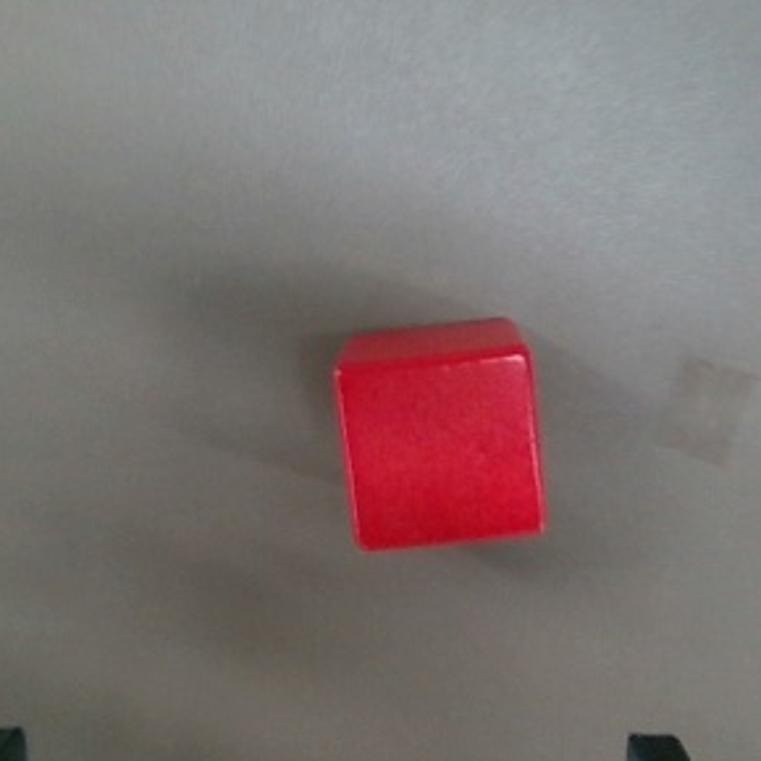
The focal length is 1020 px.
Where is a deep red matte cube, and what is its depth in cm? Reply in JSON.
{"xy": [434, 397], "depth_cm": 25.4}
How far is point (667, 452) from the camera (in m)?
0.31
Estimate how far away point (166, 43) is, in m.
0.29
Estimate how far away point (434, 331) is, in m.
0.29
